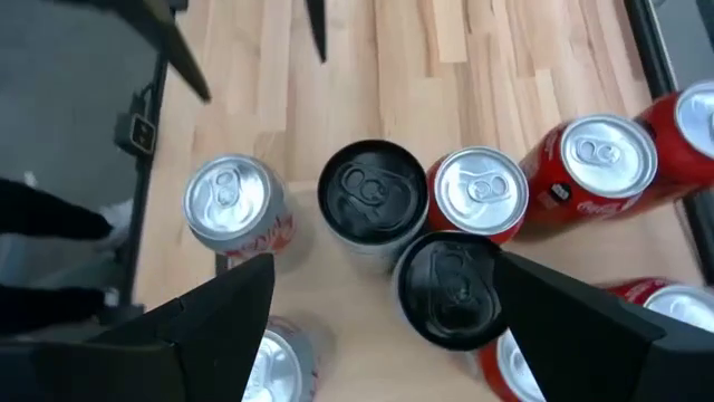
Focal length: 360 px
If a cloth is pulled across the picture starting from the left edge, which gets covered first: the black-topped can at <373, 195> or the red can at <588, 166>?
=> The black-topped can
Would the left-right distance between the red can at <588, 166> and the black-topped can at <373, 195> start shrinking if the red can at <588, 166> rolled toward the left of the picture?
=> Yes
